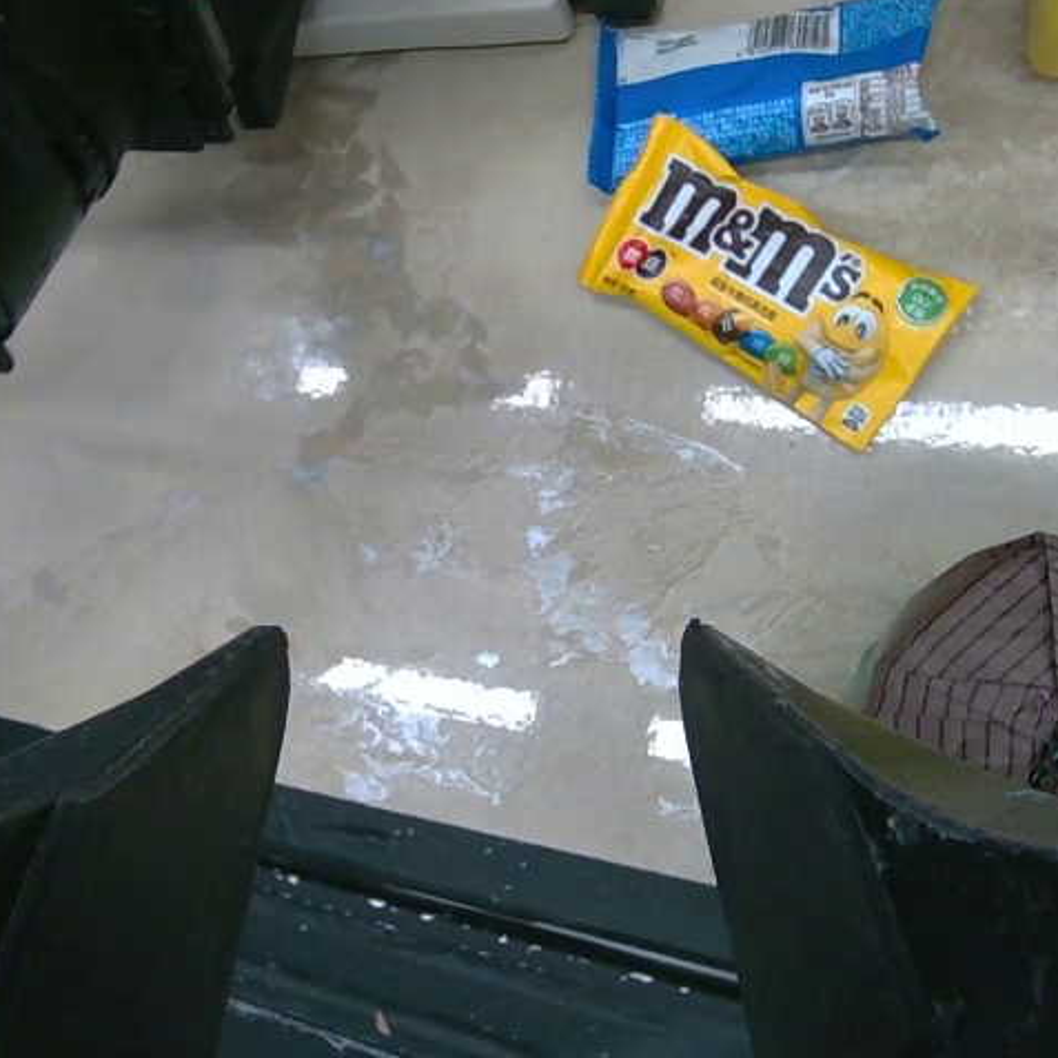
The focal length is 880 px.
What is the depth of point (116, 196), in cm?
43.0
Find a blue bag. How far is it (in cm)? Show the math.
Position in the image: (817, 76)
Opposite edges: (596, 110), (919, 70)
Apparent size = √((919 − 596)² + (110 − 70)²) = 325 px
Real size ≈ 11.1 cm
Distance from the camera = focal length × real size ÷ apparent size = 880 × 11.1 ÷ 325 = 30.1 cm
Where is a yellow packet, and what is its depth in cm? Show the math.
Position in the image: (832, 324)
Opposite edges: (613, 200), (920, 370)
Apparent size = √((920 − 613)² + (370 − 200)²) = 351 px
Real size ≈ 12.5 cm
Distance from the camera = focal length × real size ÷ apparent size = 880 × 12.5 ÷ 351 = 31.3 cm
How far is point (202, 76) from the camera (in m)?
0.295
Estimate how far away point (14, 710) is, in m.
0.446
